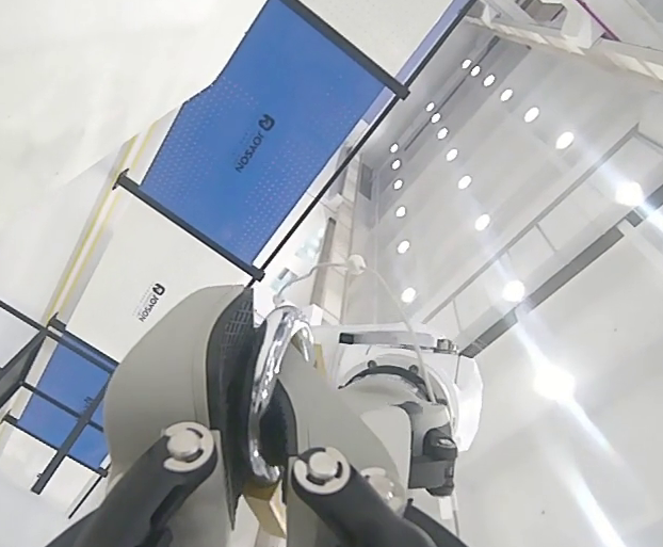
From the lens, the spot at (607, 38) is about 8.31 m away.
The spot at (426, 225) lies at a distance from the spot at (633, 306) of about 3.88 m.
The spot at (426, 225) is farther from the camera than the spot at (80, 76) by 9.97 m.
